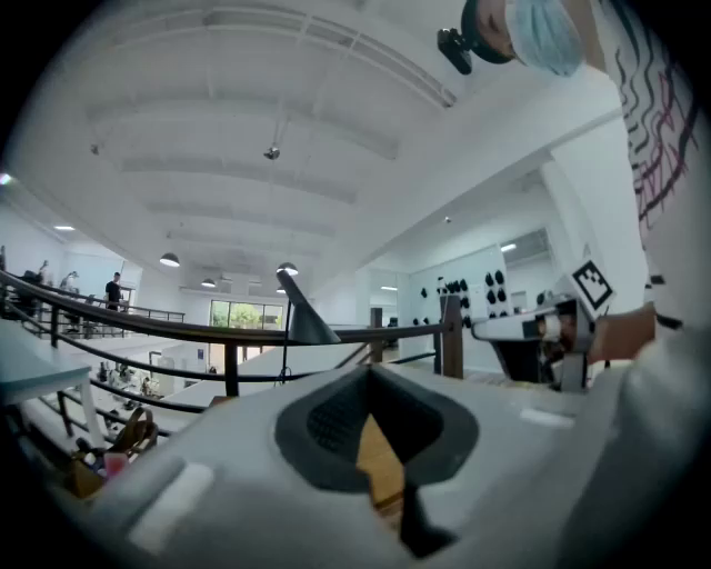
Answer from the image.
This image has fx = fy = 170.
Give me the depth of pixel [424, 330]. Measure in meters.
1.386 meters.
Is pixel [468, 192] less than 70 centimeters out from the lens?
No.
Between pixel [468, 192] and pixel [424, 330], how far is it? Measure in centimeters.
153.7 centimeters.
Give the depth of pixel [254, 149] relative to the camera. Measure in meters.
2.233 meters.
